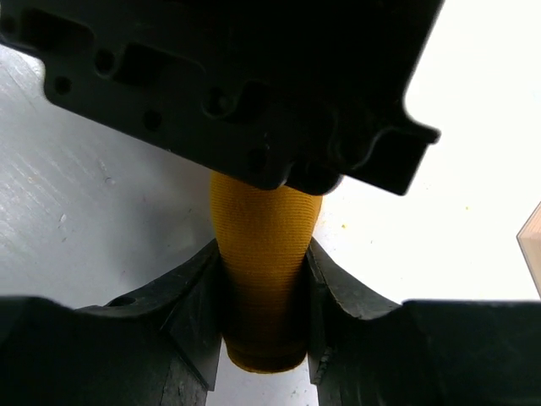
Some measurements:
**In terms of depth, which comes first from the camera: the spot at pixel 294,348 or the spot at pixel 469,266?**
the spot at pixel 294,348

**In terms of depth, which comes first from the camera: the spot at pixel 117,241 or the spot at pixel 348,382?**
the spot at pixel 348,382

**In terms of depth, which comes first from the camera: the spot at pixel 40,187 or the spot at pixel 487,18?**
the spot at pixel 40,187

